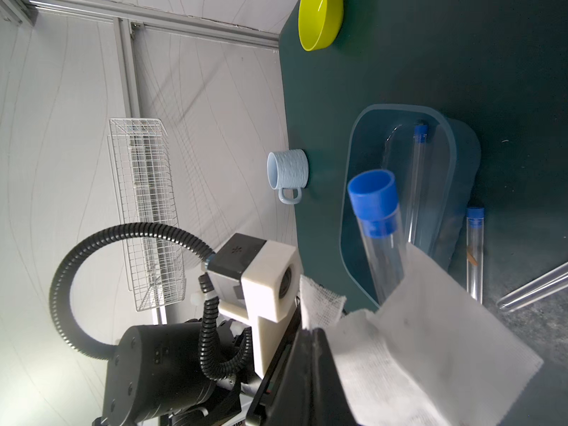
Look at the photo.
From the lens, the surface at (243, 320) is about six inches away.
Taking depth into account, the surface at (265, 220) and the blue tray seen at (350, 155) are seventeen inches apart.
Of the surface at (265, 220) and the surface at (402, 67), the lower depth value goes to the surface at (402, 67).
Relative to the camera, the blue tray seen at (350, 155) sits at a depth of thirteen inches.
